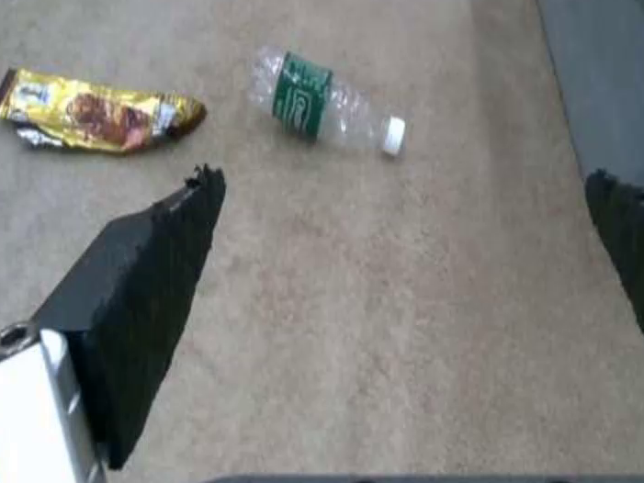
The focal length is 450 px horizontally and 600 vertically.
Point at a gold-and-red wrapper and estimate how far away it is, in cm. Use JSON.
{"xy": [95, 116], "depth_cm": 48.3}
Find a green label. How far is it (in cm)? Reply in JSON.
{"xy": [321, 103], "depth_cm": 48.4}
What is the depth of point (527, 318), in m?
0.424
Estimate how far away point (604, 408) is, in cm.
38.3
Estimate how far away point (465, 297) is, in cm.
42.8
